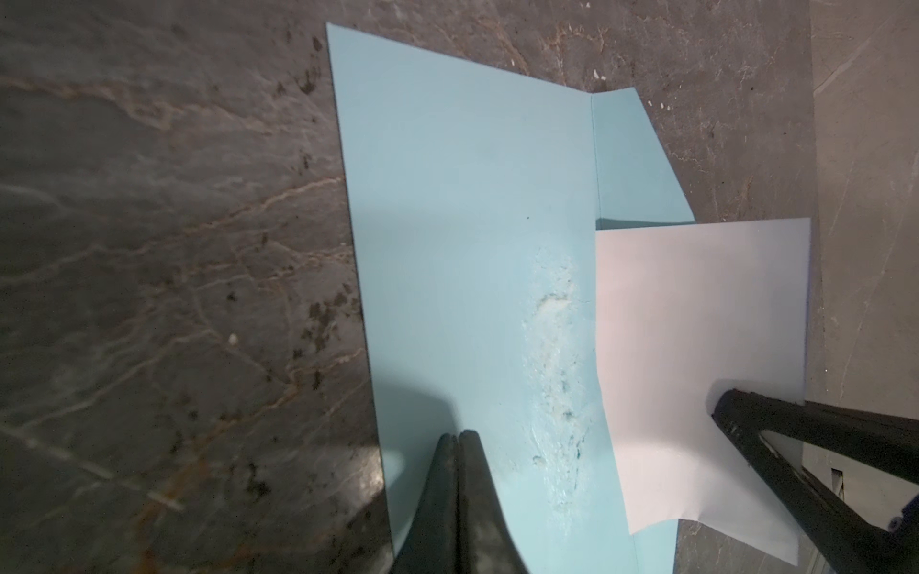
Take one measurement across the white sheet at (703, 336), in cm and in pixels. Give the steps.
Real size: about 12.4 cm
Edge pixels: (703, 225), (703, 523)
Size in pixels = 523 - 225 = 298 px
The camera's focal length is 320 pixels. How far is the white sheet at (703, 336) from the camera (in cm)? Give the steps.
Distance = focal length * real size / size in pixels = 320 * 12.4 / 298 = 13.3 cm
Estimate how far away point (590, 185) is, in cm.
13.7
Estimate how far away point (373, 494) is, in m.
0.085
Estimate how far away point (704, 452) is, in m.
0.138
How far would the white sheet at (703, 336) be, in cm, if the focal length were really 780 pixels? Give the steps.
Distance = focal length * real size / size in pixels = 780 * 12.4 / 298 = 32.5 cm
